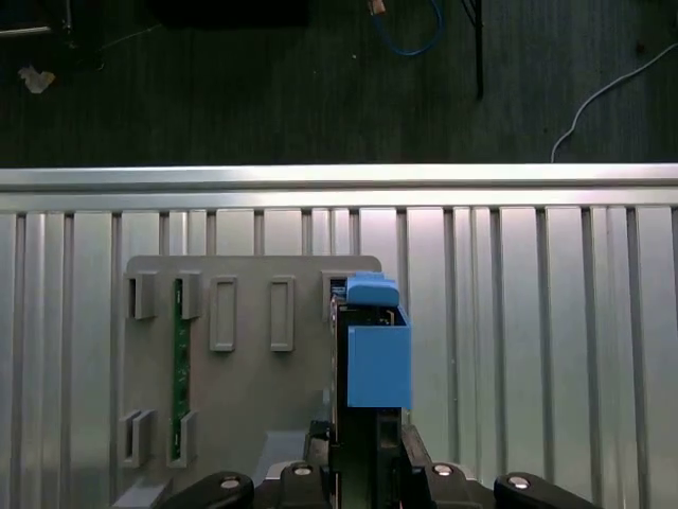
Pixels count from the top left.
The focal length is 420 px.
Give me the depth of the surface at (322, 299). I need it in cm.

33.5 cm

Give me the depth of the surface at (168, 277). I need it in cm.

32.8 cm

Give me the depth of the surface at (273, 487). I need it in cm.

10.4 cm

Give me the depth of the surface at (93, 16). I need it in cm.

116.6 cm

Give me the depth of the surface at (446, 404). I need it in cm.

34.6 cm

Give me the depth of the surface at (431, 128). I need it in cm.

118.1 cm

